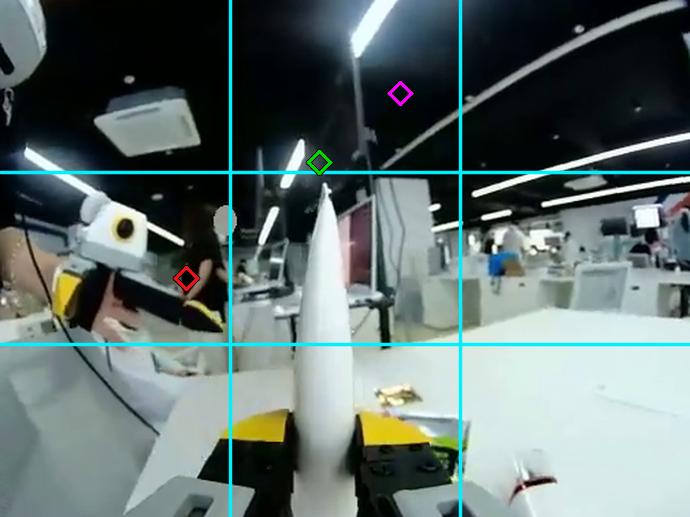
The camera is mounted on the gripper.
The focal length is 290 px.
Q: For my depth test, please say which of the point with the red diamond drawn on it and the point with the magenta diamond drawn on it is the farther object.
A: The point with the magenta diamond drawn on it.
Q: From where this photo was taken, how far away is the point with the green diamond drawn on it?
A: About 86 centimetres.
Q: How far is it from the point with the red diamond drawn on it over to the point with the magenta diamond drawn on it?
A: About 278 centimetres.
